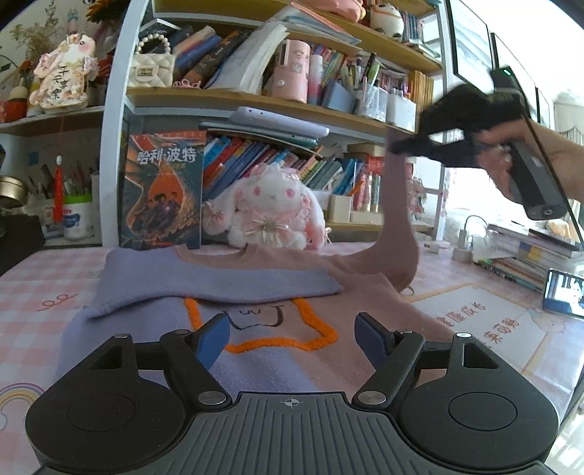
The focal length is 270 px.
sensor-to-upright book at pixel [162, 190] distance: 460 millimeters
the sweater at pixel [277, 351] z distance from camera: 197 millimeters
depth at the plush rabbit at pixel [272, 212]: 515 millimeters
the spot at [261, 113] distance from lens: 497 millimeters
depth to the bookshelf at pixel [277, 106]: 546 millimeters
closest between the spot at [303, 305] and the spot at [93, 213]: The spot at [303, 305]
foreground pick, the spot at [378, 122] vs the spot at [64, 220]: The spot at [64, 220]
